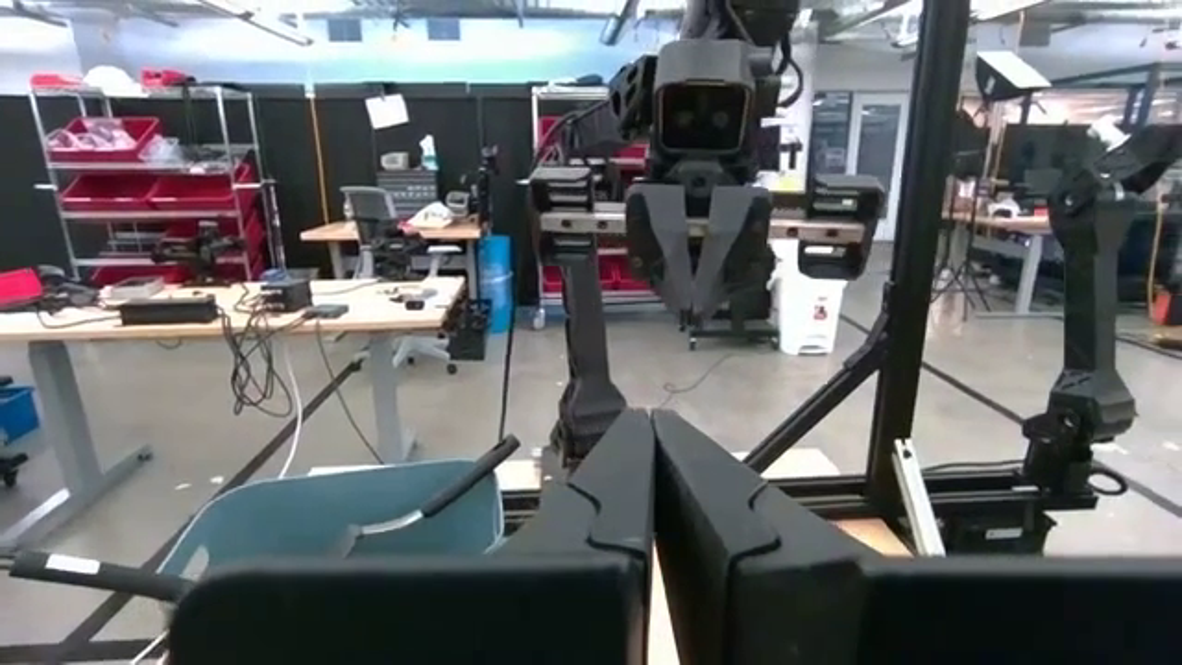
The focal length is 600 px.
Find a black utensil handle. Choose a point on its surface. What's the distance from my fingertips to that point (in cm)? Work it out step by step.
Where the fingertips would meet: pixel (651, 442), depth ~ 11.0 cm
Black utensil handle: pixel (499, 453), depth ~ 62.0 cm
Ahead = object depth - fingertip depth = 62.0 - 11.0 = 51.0 cm
Right of the fingertips ~ -11.0 cm
Down from the fingertips ~ 10.1 cm
Total distance = sqrt(ahead**2 + right**2 + down**2) = sqrt(51.0**2 + (-11.0)**2 + 10.1**2) = 53.1 cm
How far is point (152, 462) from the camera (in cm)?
265.6
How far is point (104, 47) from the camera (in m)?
4.418
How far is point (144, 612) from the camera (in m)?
1.782
